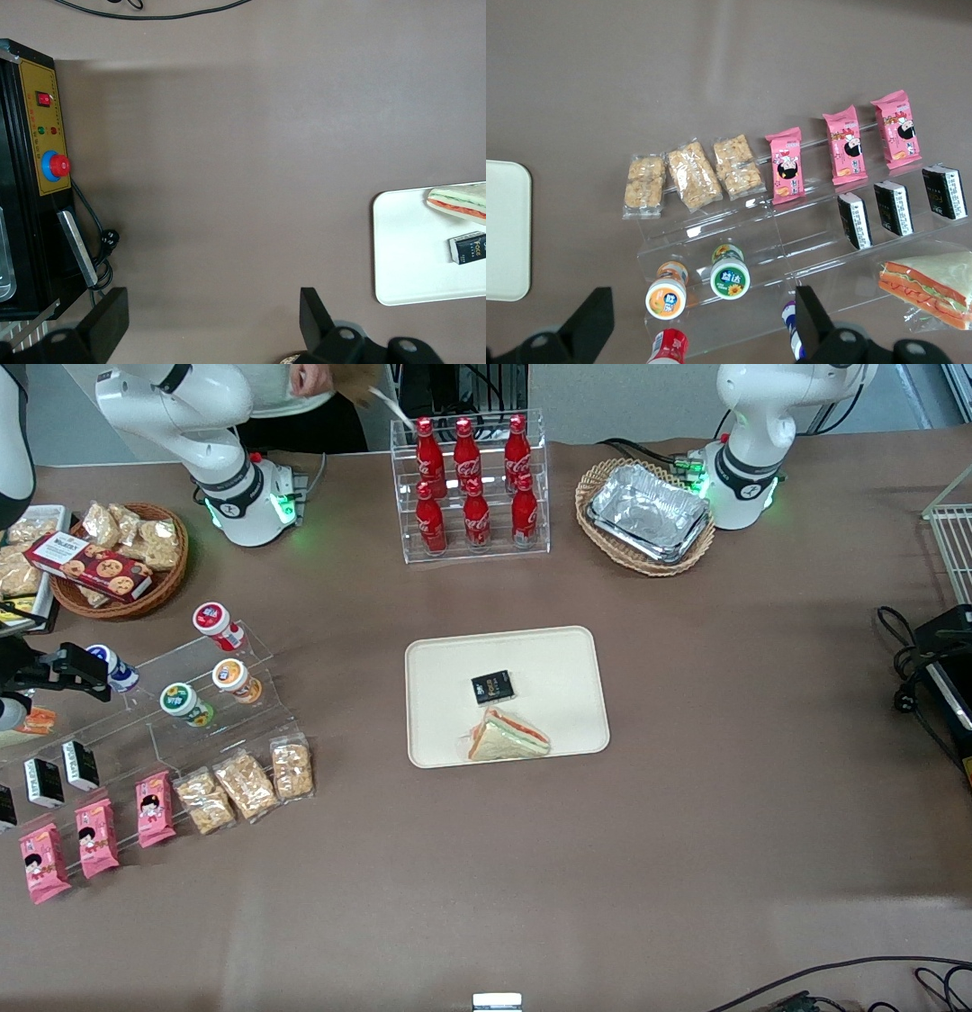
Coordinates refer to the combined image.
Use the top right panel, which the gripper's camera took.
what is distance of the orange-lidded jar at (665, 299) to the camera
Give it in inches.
16.8 inches
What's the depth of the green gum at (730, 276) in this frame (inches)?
17.0 inches
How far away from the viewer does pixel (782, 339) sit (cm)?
62.8 centimetres
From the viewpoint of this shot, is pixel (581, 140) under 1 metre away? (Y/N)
Y
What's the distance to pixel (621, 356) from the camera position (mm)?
615 millimetres
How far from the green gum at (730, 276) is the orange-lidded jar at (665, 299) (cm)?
9.3 centimetres
